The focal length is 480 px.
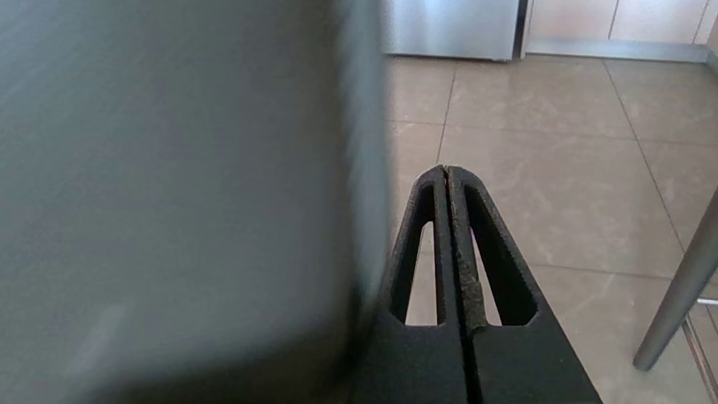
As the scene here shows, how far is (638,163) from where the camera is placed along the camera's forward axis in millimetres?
1334

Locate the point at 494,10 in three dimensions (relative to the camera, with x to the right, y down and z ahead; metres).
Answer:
(0.519, -0.726, 1.779)

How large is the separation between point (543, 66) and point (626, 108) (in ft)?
1.383

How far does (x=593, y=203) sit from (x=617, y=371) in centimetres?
50.7

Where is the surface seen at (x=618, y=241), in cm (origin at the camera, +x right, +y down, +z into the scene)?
(62.2, 9.5, 109.0)

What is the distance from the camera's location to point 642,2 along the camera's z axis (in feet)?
5.530

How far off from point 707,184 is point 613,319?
633 millimetres

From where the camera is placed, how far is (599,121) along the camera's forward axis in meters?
1.528

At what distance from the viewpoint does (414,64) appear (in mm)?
1973

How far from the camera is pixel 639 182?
4.148 feet

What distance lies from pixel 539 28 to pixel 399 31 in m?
0.558

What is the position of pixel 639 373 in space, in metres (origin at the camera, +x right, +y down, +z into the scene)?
(0.509, 0.313, 0.820)

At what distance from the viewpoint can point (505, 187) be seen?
1281mm

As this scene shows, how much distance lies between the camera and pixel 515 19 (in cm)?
177.3

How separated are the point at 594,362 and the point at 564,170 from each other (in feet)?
2.099

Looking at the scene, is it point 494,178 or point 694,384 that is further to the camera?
point 494,178

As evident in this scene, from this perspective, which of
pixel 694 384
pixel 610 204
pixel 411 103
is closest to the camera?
pixel 694 384

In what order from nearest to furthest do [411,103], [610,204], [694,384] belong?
[694,384] → [610,204] → [411,103]

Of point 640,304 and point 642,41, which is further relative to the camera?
point 642,41

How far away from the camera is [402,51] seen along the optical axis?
1991mm

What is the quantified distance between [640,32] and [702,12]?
0.705 ft

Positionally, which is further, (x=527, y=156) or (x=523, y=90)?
(x=523, y=90)

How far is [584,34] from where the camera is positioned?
71.35 inches
